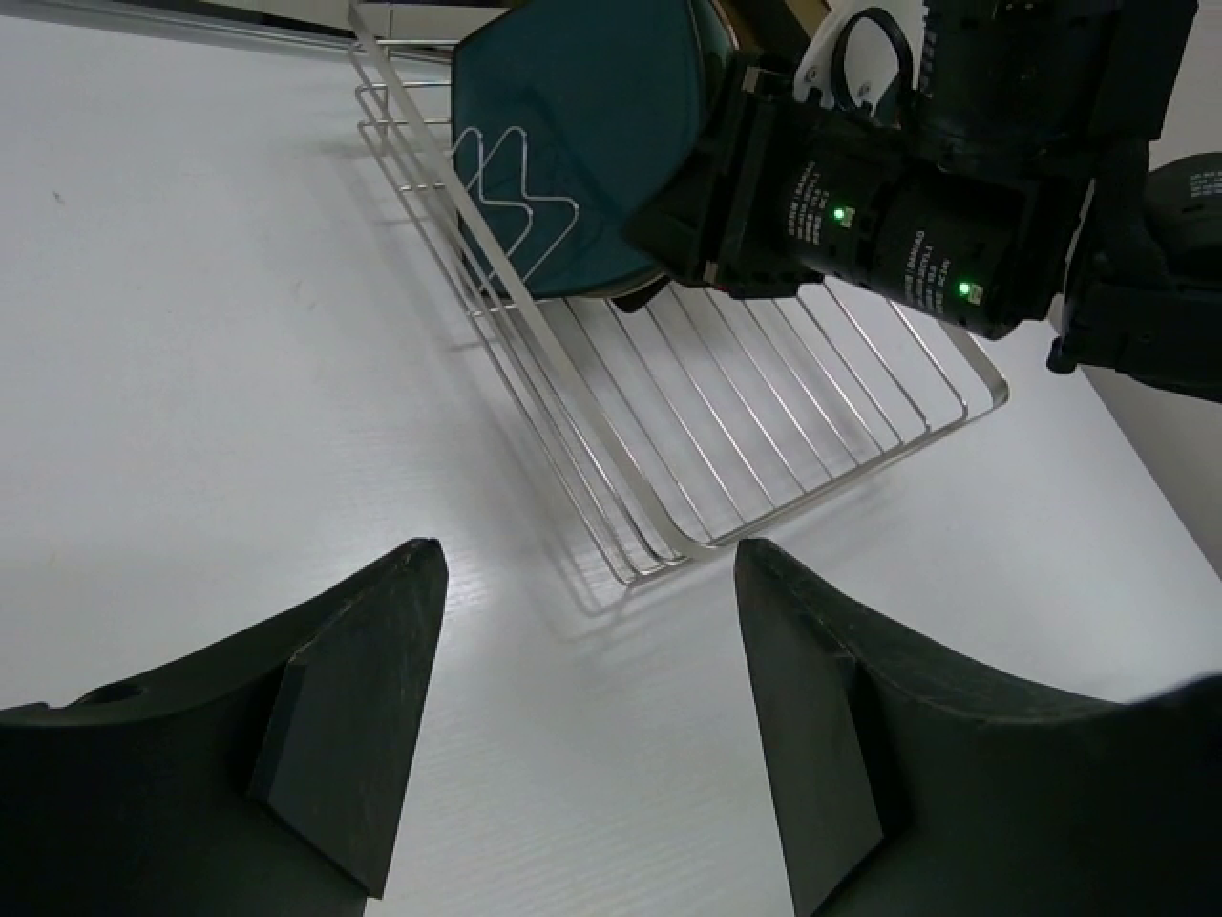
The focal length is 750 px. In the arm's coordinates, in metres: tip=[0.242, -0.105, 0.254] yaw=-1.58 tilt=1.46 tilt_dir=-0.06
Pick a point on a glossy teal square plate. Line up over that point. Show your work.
Glossy teal square plate: pixel (587, 94)
Spot straight below the gripper: (404, 769)
Offset right in the image ≈ 0.035 m
Offset up in the image ≈ 0.344 m
Image right, in the arm's axes = (cos(yaw), sin(yaw)) = (cos(-1.58), sin(-1.58)) = (-0.009, -1.000)
Image up, in the arm's axes = (-sin(yaw), cos(yaw)) = (1.000, -0.009)
Move = offset right × image right + offset up × image up = 0.035 × (-0.009, -1.000) + 0.344 × (1.000, -0.009) = (0.344, -0.038) m
New position = tip + move = (0.242, -0.105) + (0.344, -0.038) = (0.586, -0.143) m
Distance to move = √(0.344² + (-0.038)²) = 0.346 m
Lined up before moving (within 0.02 m)? 0.346 ≥ 0.02, so no
